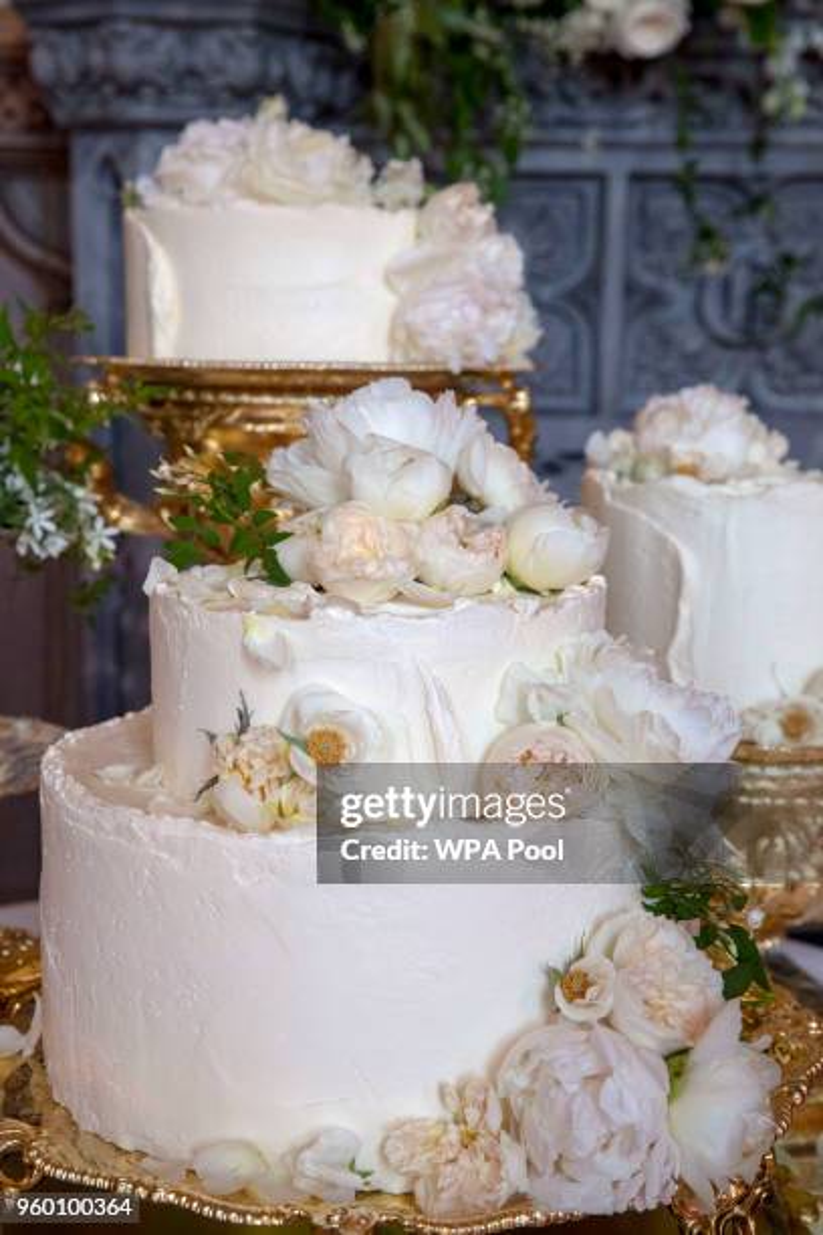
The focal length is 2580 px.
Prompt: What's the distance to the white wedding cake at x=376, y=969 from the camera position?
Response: 148.3 centimeters

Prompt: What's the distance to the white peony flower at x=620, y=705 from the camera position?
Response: 149.5 centimeters

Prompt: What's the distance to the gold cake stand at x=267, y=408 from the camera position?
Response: 212.8 centimeters

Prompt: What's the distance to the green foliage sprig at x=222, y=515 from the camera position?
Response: 155.8 centimeters

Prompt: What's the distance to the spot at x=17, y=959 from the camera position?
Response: 187.4 centimeters

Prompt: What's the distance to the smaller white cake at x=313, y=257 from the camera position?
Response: 216.1 centimeters

